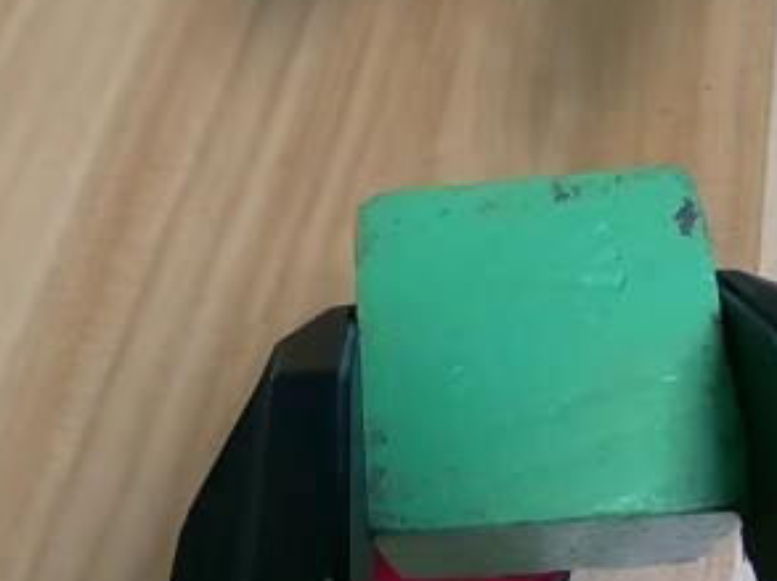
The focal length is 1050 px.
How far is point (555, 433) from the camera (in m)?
0.117
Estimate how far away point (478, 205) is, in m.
0.132
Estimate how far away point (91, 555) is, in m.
0.218
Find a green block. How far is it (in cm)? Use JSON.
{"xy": [539, 348], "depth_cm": 12.2}
